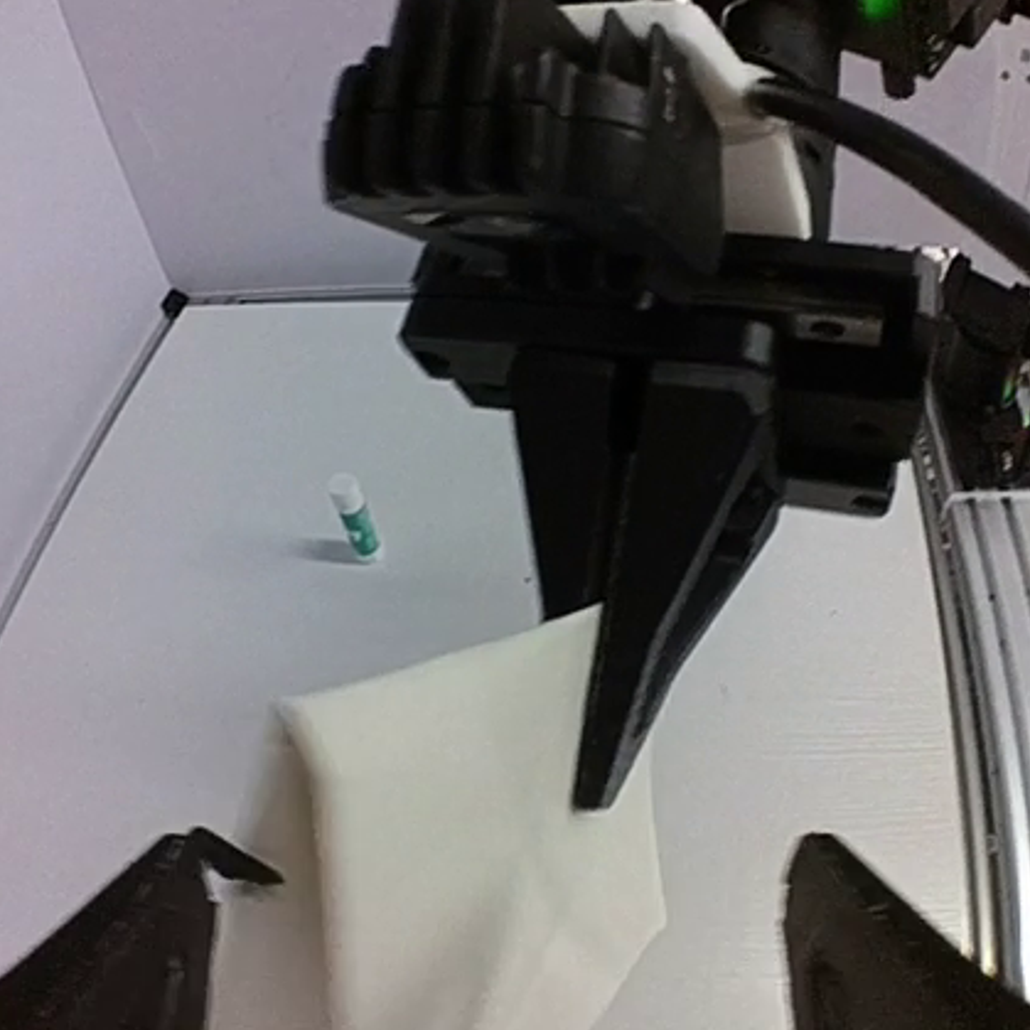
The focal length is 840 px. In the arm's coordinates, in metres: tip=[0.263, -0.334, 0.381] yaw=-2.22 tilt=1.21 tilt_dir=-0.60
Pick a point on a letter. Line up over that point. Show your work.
Letter: at (456, 864)
Where the gripper would land: (535, 949)
Gap right in the picture ≈ -0.008 m
Gap up in the picture ≈ 0.008 m
Picture right, in the arm's axes = (cos(yaw), sin(yaw)) = (cos(-2.22), sin(-2.22)) = (-0.605, -0.797)
Picture up, in the arm's axes = (-sin(yaw), cos(yaw)) = (0.797, -0.605)
Move = gap right · picture right + gap up · picture up = -0.008 · (-0.605, -0.797) + 0.008 · (0.797, -0.605) = (0.011, 0.002) m
New position = tip + move = (0.263, -0.334) + (0.011, 0.002) = (0.274, -0.332) m
Distance to move = √(0.011² + 0.002²) = 0.011 m
Lined up before the move (within 0.02 m)? 0.011 < 0.02, so yes
